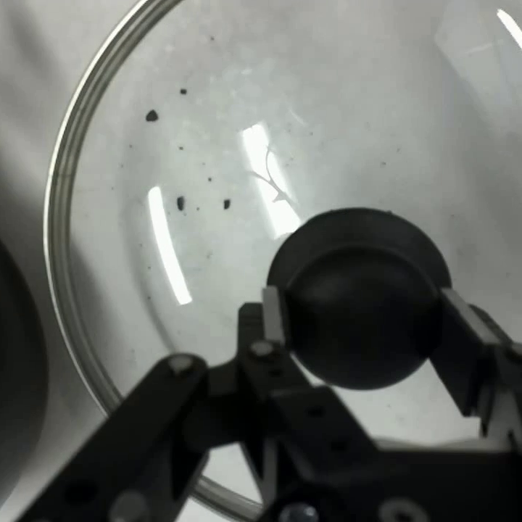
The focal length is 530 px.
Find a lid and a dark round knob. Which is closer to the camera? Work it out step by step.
Lid: pixel (506, 120), depth ≈ 23.1 cm
Dark round knob: pixel (358, 270), depth ≈ 15.6 cm
Compare the depths: 15.6 < 23.1
Closer: dark round knob
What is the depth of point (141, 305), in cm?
28.5
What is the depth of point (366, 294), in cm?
15.5
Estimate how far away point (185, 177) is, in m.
0.261
